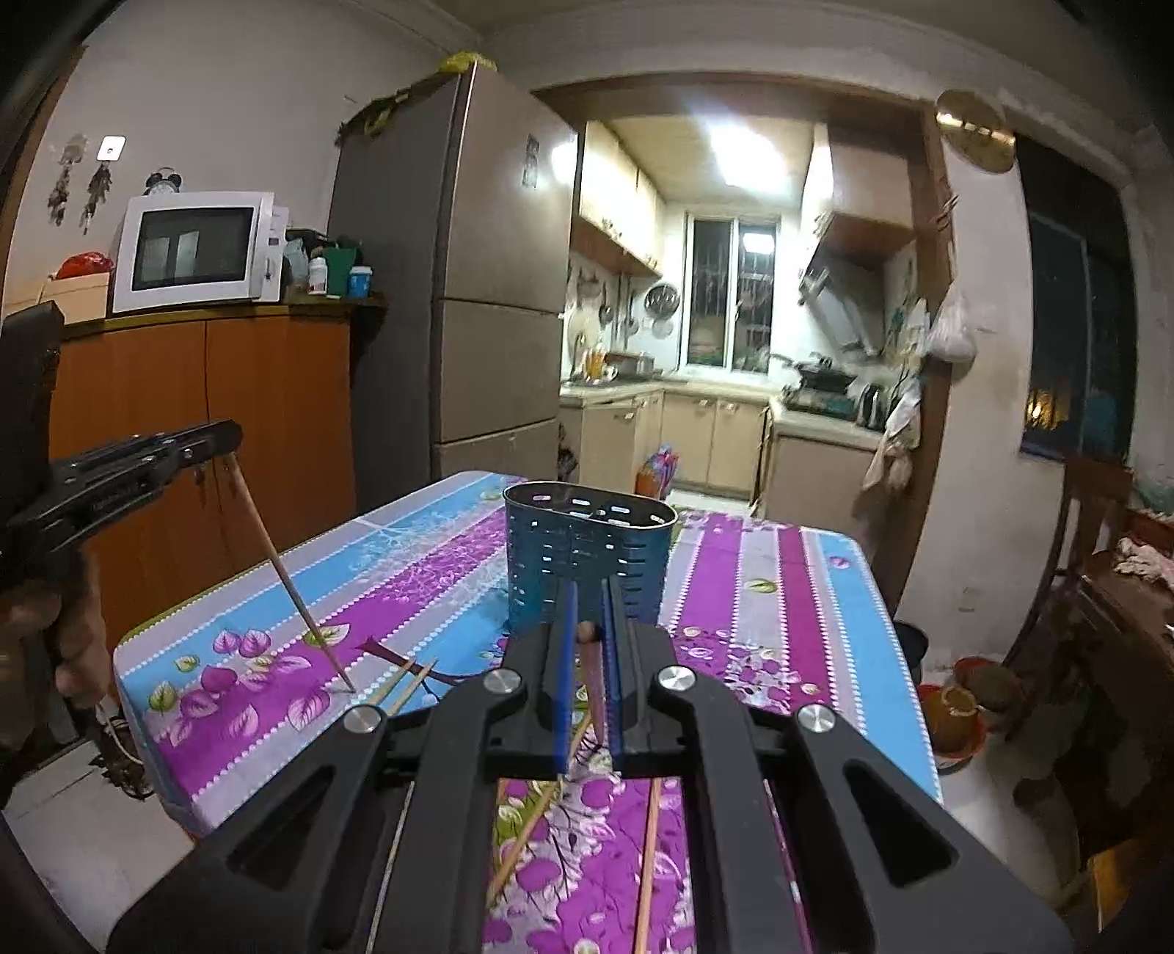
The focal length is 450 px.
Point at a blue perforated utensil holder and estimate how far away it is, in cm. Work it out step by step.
Pixel: (569, 531)
Edge pixels: (507, 558), (669, 551)
Span in pixels = sqrt((669 - 507)^2 + (558 - 551)^2) = 162 px
Physical span: about 14.4 cm
Depth = focal length * physical span / span in pixels = 450 * 14.4 / 162 = 40.0 cm
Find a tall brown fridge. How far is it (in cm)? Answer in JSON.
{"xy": [454, 200], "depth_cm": 88.4}
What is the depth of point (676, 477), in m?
3.387
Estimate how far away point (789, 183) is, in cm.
238.1
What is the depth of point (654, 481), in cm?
287.3
